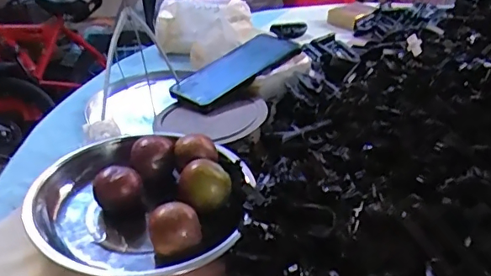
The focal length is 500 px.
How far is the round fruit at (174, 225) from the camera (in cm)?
39.0
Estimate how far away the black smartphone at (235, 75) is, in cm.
61.4
